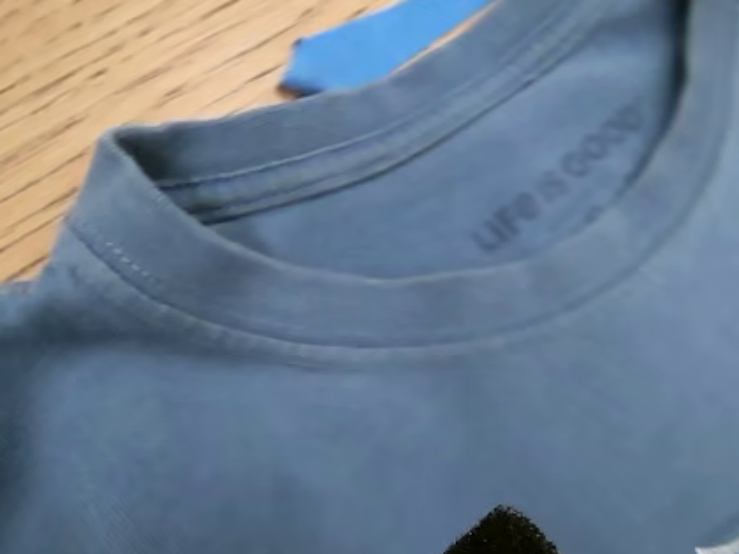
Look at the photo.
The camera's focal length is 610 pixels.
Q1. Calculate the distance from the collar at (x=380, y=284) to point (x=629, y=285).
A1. Approximately 5.9 centimeters.

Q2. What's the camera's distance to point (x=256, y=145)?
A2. Approximately 13.9 centimeters.

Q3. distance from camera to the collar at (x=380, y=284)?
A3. Approximately 13.4 centimeters.

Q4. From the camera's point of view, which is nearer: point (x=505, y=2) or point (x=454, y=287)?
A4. Point (x=454, y=287).

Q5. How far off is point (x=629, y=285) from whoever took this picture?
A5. Approximately 14.1 centimeters.

